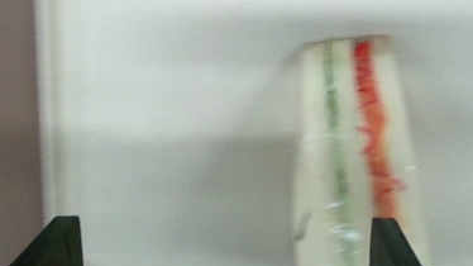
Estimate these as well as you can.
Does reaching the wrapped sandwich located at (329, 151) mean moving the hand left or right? It's right for the wrapped sandwich located at (329, 151).
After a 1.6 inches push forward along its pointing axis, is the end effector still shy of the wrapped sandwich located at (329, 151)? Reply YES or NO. YES
